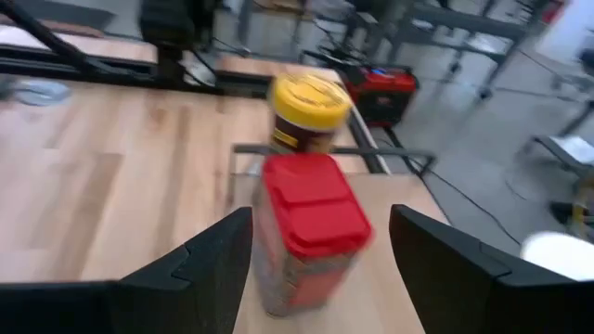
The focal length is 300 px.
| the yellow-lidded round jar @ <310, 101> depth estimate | 17.5cm |
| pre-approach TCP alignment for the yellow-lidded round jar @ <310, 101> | left 0.2cm, up 3.0cm |
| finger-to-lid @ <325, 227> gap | 3.5cm |
